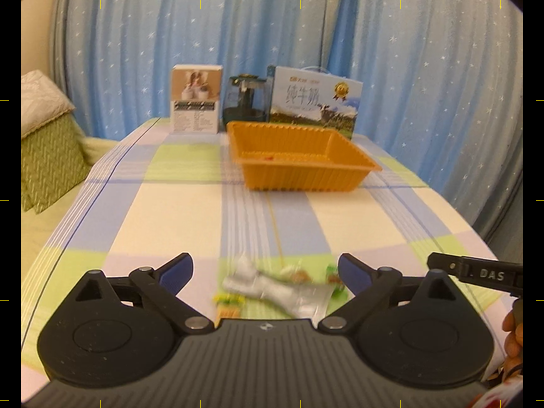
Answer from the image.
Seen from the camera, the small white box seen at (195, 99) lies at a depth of 56 cm.
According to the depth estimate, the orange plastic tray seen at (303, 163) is 36 cm from the camera.
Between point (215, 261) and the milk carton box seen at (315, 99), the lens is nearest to point (215, 261).
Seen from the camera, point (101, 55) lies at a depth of 79 cm.
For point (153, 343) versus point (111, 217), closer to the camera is point (153, 343).
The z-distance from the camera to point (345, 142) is 50 cm.
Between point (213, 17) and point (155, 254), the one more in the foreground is point (155, 254).
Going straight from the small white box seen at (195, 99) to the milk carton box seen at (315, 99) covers 33 cm.
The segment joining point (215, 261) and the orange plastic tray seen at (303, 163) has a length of 20 cm.
